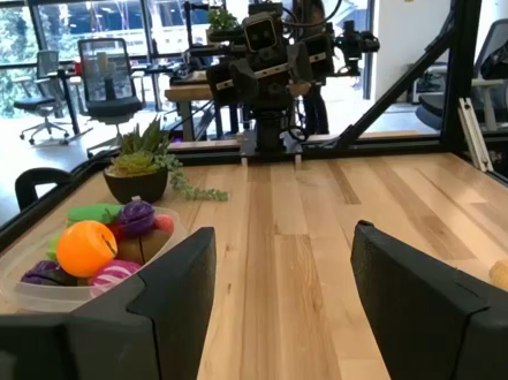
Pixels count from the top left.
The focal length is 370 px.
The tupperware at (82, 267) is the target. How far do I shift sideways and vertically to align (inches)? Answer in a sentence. Before approaching the tupperware at (82, 267), the arm must first move 6.3 in to the left and 5.4 in down.
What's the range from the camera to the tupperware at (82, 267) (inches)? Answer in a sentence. The camera is separated from the tupperware at (82, 267) by 13.3 in.
